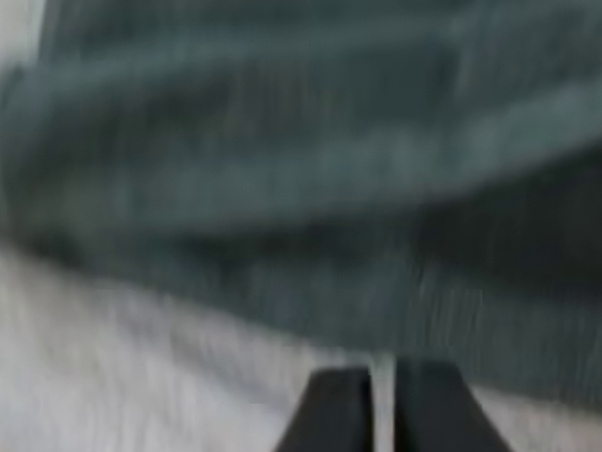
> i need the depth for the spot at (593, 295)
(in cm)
Roughly 27 cm.
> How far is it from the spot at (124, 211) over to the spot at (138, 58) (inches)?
Around 2 in, point to point.
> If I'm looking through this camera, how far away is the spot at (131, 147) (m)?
Maybe 0.33 m.
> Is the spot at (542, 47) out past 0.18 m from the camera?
Yes
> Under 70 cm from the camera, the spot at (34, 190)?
Yes
